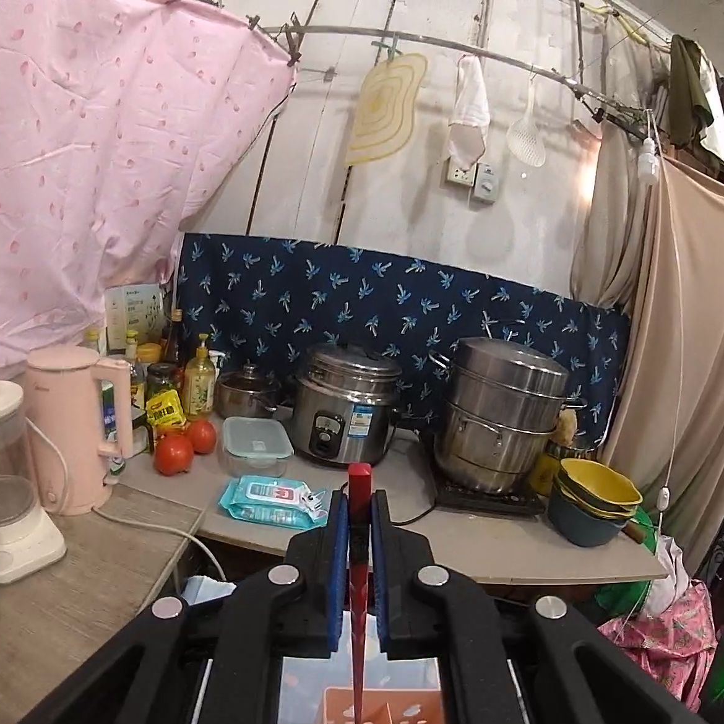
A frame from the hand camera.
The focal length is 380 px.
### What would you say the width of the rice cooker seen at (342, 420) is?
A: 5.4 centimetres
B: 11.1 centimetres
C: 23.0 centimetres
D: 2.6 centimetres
C

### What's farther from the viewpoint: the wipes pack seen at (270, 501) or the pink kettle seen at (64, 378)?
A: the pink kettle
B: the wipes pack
B

